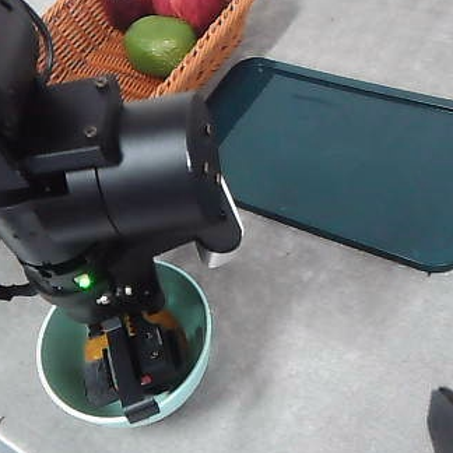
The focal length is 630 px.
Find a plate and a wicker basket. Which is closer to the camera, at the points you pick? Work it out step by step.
Plate: pixel (361, 162), depth ≈ 52.0 cm
Wicker basket: pixel (90, 38), depth ≈ 66.4 cm
Comparison: 52.0 < 66.4
Answer: plate
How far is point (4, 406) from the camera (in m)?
0.468
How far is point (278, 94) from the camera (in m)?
0.584
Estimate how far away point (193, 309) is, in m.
0.436
